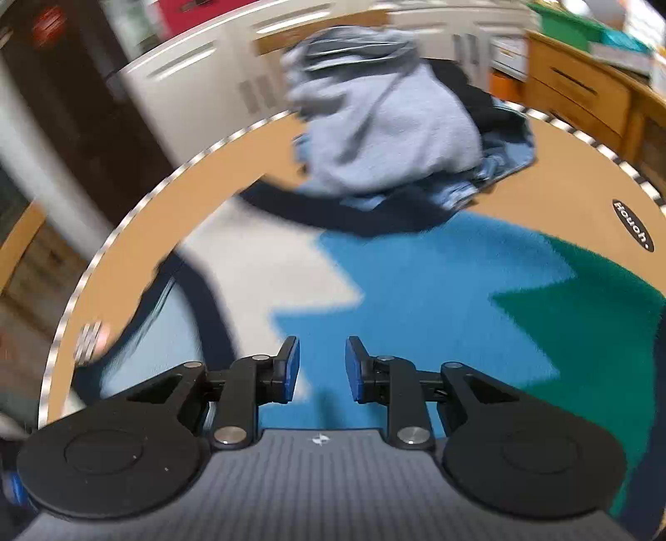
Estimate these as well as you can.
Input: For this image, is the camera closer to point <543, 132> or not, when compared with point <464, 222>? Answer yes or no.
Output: No
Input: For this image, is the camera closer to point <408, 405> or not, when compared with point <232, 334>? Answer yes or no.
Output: Yes
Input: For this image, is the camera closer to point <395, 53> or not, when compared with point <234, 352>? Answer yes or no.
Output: No
